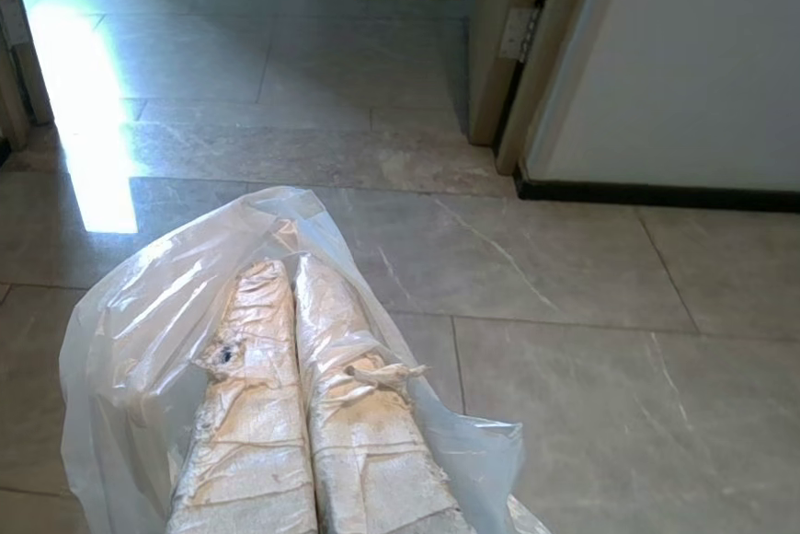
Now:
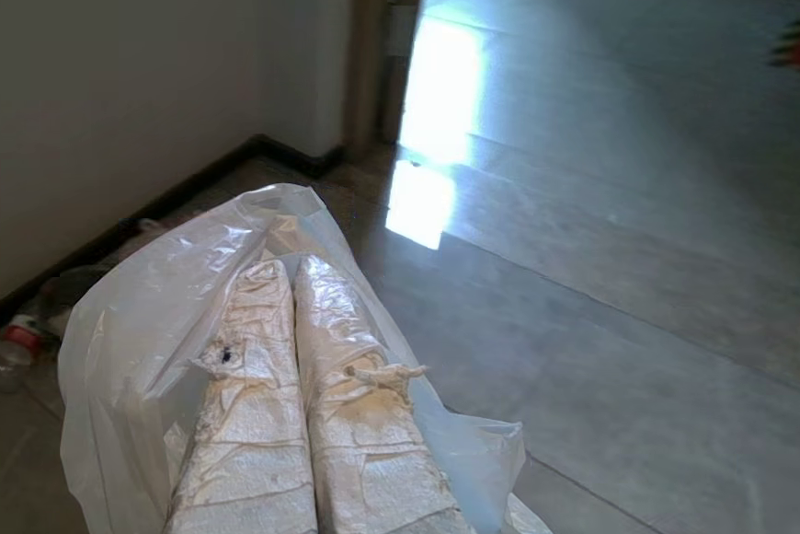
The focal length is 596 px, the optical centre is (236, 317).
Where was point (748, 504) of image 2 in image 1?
[572, 352]
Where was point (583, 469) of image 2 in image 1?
[450, 354]
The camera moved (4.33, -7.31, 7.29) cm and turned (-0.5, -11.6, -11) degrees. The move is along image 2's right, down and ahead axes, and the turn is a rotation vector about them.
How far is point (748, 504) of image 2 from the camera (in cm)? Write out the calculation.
In image 1: (572, 352)
Lens distortion: too large to triangulate
Estimated depth ~ 78.5 cm
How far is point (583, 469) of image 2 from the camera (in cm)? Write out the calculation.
In image 1: (450, 354)
Lens distortion: small
Without the rotation = (450, 354) rotated by (0.5, 11.6, 11) degrees = (586, 409)
Parallax in y = 409 - 469 = -60 px
Pixels from centre = 409 - 317 = 92 px
Depth = (focal length * move down - pixels from centre * move ahead) / parallax = (596 * (-7.31) - 92 * 7.29) / (-60) = (-4356.76 - 670.68) / (-60) = -5027.44 / (-60) = 83.8 cm
